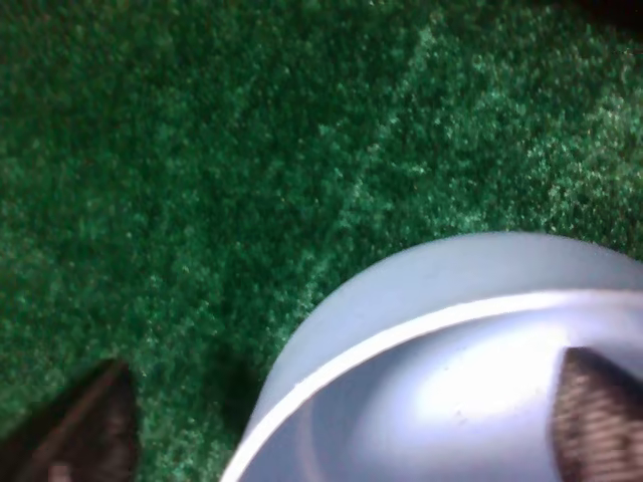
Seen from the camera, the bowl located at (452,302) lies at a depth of 85 millimeters.
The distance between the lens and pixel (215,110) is 136 millimeters.
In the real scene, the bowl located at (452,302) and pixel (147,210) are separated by 84 millimeters, point to point.
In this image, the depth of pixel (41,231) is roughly 146 millimeters.
